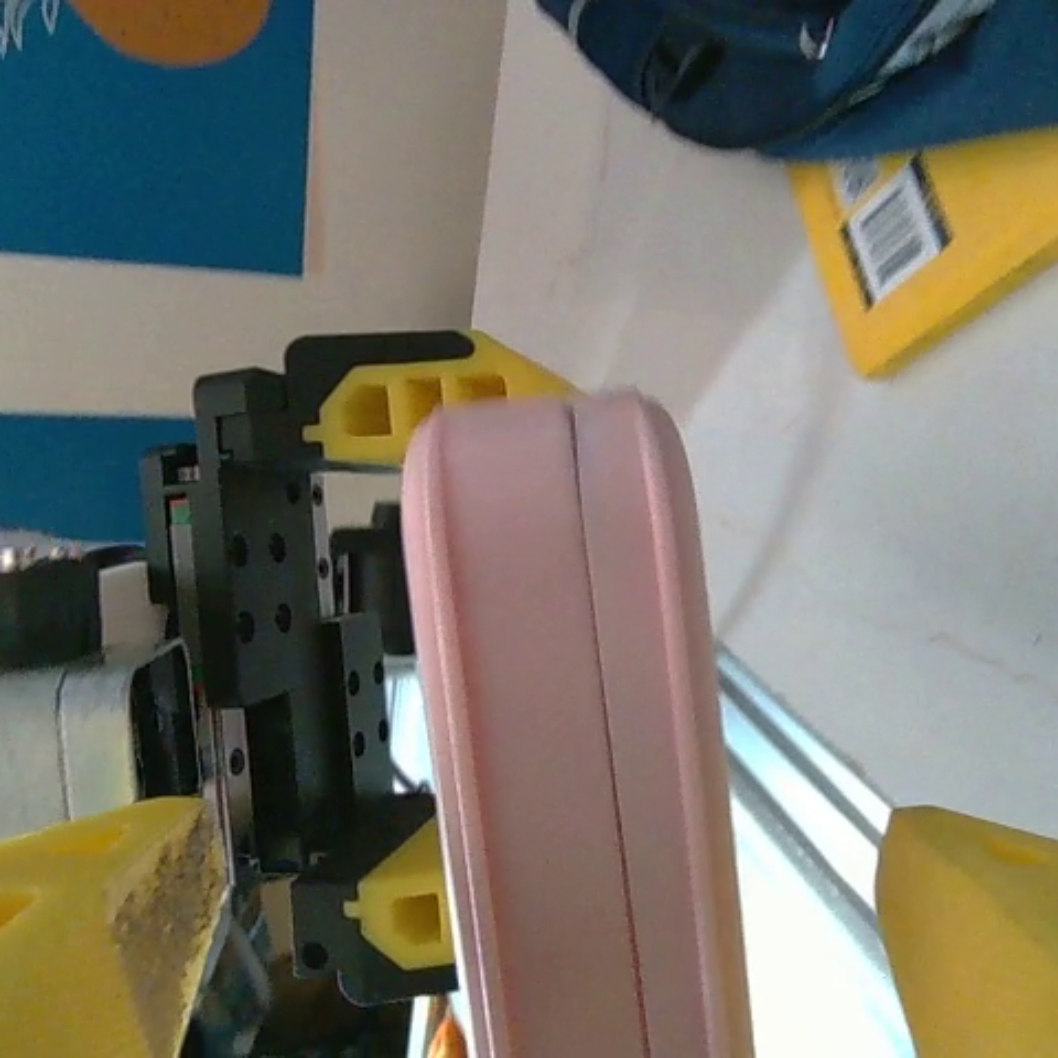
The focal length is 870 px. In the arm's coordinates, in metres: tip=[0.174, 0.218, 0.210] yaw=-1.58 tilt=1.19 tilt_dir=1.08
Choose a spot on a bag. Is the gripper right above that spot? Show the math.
Bag: pixel (785, 78)
Where the gripper would land: (550, 838)
Error right in the picture ≈ -0.145 m (measured in the arm's xy plane; from this camera angle, the point appears right of the landing spot)
Error up in the picture ≈ 0.177 m
Picture right, in the arm's axes = (cos(yaw), sin(yaw)) = (cos(-1.58), sin(-1.58)) = (-0.009, -1.000)
Picture up, in the arm's axes = (-sin(yaw), cos(yaw)) = (1.000, -0.009)
Move = error right × picture right + error up × picture up = -0.145 × (-0.009, -1.000) + 0.177 × (1.000, -0.009) = (0.178, 0.143) m
Goal = tip + move = (0.174, 0.218) + (0.178, 0.143) = (0.352, 0.361) m
Distance to move = √(0.178² + 0.143²) = 0.228 m
Lined up (within 0.02 m)? 0.228 ≥ 0.02, so no
